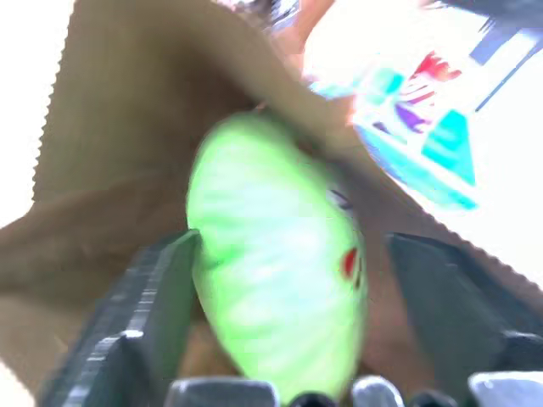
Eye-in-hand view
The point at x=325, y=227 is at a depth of 10.1 centimetres.
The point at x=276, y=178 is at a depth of 10.7 centimetres.
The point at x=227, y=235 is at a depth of 9.9 centimetres.
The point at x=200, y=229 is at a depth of 10.2 centimetres.
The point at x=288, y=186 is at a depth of 10.6 centimetres.
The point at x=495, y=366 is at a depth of 6.2 centimetres.
